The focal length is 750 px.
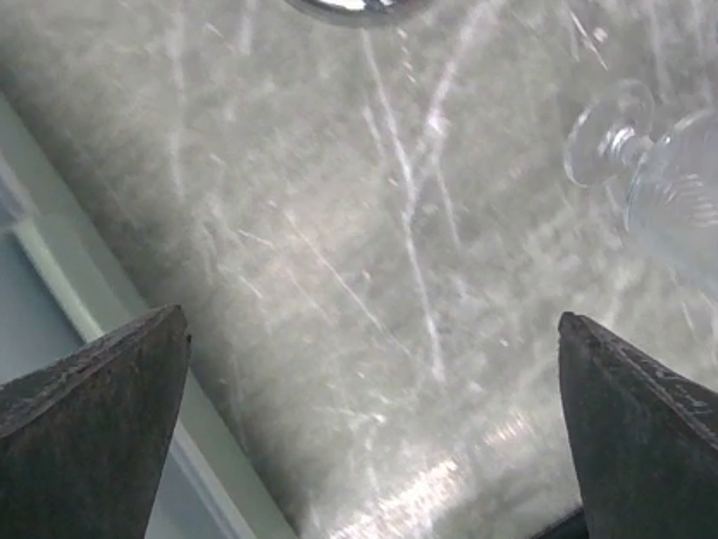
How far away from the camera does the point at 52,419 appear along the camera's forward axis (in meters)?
0.096

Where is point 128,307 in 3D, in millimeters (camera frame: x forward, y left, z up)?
(436, 132, -21)

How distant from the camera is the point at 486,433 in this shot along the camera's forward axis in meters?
0.487

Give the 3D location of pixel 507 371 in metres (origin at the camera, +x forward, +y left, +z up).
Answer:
(0.484, -0.097, -0.066)

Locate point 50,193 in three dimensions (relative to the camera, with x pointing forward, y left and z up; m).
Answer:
(0.439, 0.178, 0.044)

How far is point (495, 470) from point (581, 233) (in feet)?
0.542

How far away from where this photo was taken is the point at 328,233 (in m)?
0.483

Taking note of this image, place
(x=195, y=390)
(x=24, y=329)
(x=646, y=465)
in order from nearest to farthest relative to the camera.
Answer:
(x=646, y=465), (x=24, y=329), (x=195, y=390)

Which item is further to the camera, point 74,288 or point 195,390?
point 195,390

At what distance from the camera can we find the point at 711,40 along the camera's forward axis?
0.465 metres

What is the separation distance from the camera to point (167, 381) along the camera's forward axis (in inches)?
5.60

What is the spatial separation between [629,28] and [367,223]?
0.695ft

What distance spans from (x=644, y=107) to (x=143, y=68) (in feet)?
1.068

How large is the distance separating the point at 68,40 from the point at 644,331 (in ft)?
1.377

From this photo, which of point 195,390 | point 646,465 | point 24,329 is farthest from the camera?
point 195,390

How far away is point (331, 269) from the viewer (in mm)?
485

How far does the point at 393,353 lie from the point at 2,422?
1.323ft

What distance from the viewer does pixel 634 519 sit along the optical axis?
10.2cm

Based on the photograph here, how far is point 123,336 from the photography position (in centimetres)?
12.5

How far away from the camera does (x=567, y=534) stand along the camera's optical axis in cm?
48.5

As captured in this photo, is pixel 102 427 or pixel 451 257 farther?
pixel 451 257

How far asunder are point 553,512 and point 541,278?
15.5 centimetres

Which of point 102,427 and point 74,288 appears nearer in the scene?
point 102,427
